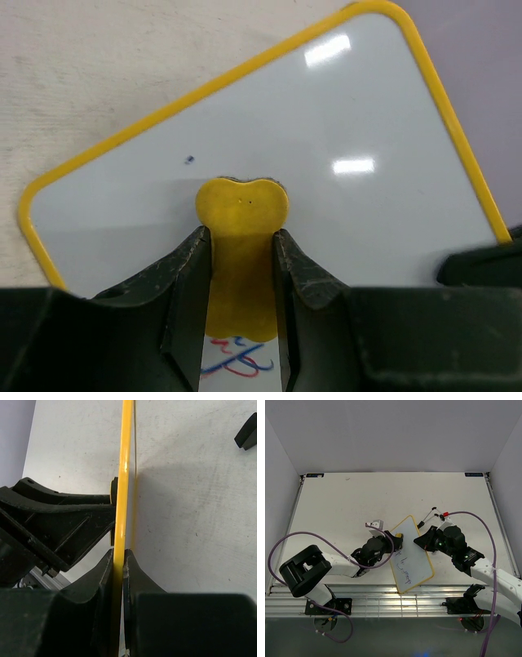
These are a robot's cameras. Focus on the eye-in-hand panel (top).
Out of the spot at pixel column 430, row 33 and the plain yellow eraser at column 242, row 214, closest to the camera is the plain yellow eraser at column 242, row 214.
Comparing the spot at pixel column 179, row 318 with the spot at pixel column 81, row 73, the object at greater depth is the spot at pixel column 81, row 73.
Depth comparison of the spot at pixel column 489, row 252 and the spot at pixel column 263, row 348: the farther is the spot at pixel column 263, row 348.
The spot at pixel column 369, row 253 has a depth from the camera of 0.149 metres.
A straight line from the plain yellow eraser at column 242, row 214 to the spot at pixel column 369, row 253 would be 0.063 metres long.
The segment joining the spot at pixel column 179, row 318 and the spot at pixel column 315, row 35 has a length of 0.130 metres.
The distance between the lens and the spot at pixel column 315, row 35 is 0.142 metres.
